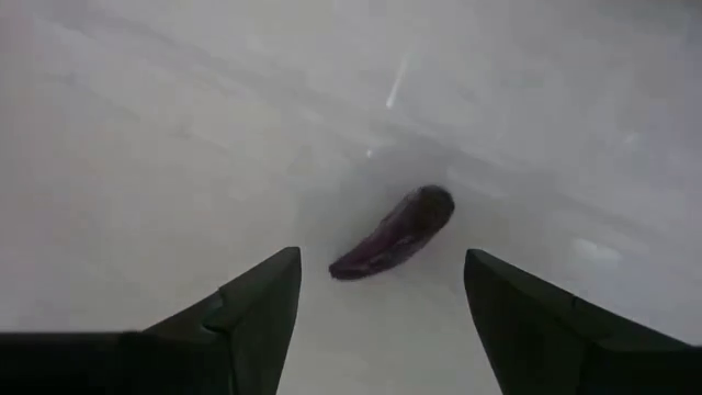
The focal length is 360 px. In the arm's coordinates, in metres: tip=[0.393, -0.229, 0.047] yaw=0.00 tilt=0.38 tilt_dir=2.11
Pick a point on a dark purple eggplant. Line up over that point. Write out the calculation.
Dark purple eggplant: at (418, 217)
Going straight down, the gripper lands at: (395, 243)
Error right in the image ≈ 0.009 m
Error up in the image ≈ 0.011 m
Image right, in the arm's axes = (cos(yaw), sin(yaw)) = (cos(0.00), sin(0.00)) = (1.000, 0.000)
Image up, in the arm's axes = (-sin(yaw), cos(yaw)) = (0.000, 1.000)
Move = error right × image right + error up × image up = 0.009 × (1.000, 0.000) + 0.011 × (0.000, 1.000) = (0.009, 0.011) m
New position = tip + move = (0.393, -0.229) + (0.009, 0.011) = (0.402, -0.218) m
Length of the move = √(0.009² + 0.011²) = 0.014 m
Lined up before moving (within 0.02 m)? 0.014 < 0.02, so yes
